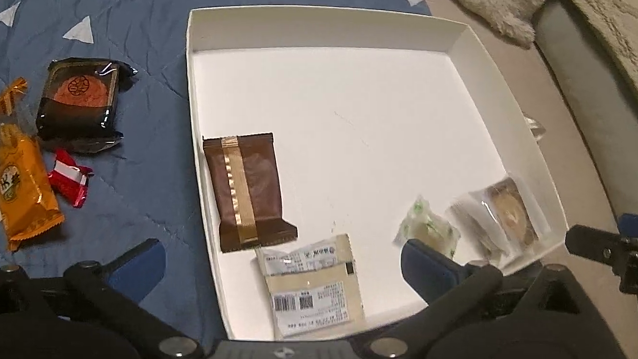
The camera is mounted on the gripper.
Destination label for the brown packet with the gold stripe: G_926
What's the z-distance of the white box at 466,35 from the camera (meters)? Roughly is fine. 0.37
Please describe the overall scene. An open, shallow box holds several individually wrapped items near its edges, while most of its interior is empty. More wrapped items lie on a blue fabric to the left. Dark parts of a gripper are visible along the bottom of the view.
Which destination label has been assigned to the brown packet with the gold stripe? The assigned destination label is G_926.
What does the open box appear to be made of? Cardboard or paperboard.
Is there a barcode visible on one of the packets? Yes, a barcode is visible on one of the packets.
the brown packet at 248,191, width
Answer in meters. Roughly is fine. 0.05
